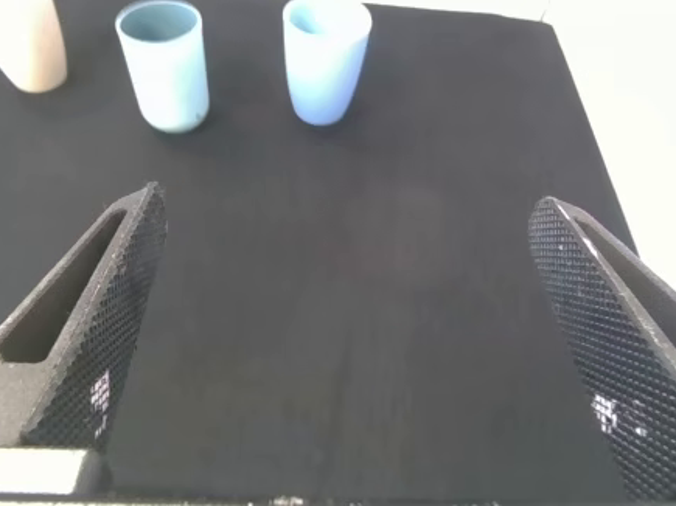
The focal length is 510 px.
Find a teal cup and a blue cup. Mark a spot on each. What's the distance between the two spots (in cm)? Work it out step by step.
Teal cup: pixel (163, 64), depth ~ 42.2 cm
Blue cup: pixel (325, 59), depth ~ 43.7 cm
Offset in the image plane ~ 13.6 cm
Depth offset = 43.7 - 42.2 = 1.5 cm
Distance = sqrt(offset in the image plane**2 + depth offset**2) = sqrt(13.6**2 + 1.5**2) = 13.7 cm
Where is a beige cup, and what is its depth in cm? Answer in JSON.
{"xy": [13, 25], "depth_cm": 44.9}
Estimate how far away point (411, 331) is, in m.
0.379
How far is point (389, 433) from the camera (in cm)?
33.3
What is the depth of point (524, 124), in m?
0.531
